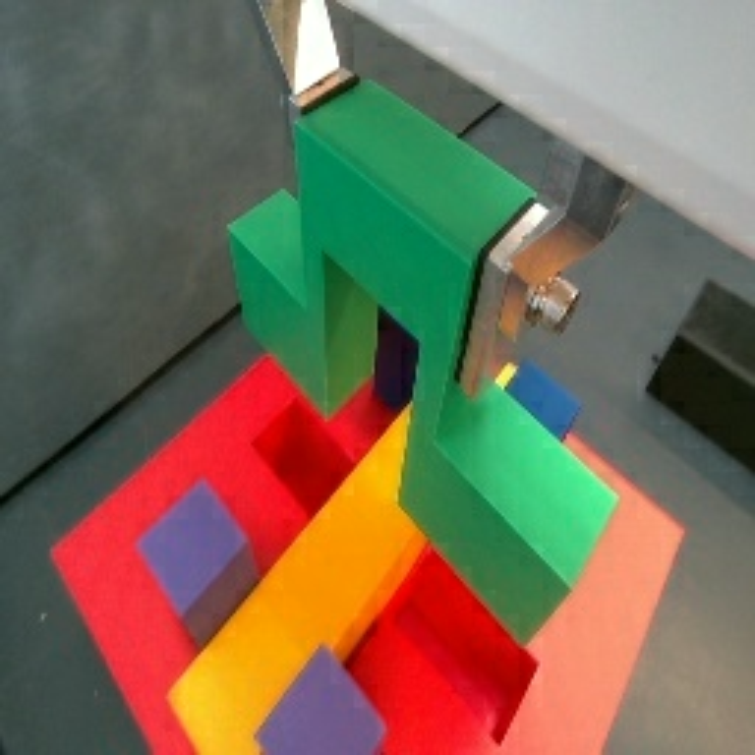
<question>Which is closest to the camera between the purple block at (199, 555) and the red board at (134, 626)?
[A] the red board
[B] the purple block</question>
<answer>B</answer>
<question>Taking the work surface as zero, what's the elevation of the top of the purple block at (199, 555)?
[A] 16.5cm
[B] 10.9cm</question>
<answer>B</answer>
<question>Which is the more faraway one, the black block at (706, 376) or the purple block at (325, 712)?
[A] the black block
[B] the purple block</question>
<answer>A</answer>
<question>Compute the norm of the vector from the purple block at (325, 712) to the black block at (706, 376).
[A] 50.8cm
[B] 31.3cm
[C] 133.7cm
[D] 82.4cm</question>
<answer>B</answer>
